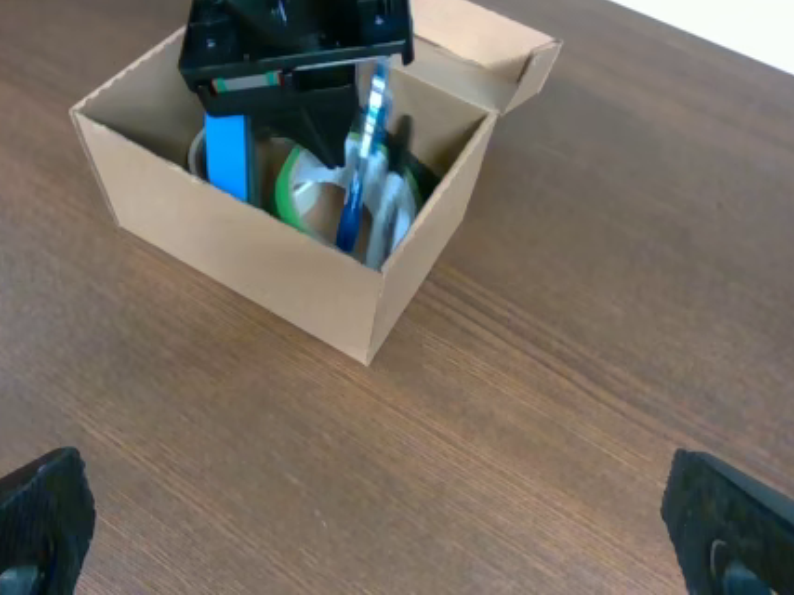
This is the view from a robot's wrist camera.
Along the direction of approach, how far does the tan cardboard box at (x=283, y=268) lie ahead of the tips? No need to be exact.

9 inches.

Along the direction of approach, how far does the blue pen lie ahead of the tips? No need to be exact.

11 inches.

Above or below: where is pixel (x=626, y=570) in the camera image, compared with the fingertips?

Below.

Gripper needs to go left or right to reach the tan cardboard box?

Left.

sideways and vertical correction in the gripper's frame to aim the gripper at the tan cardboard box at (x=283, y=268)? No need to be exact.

Left: 2 inches, down: 3 inches.

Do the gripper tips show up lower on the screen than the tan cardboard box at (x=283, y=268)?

Yes.

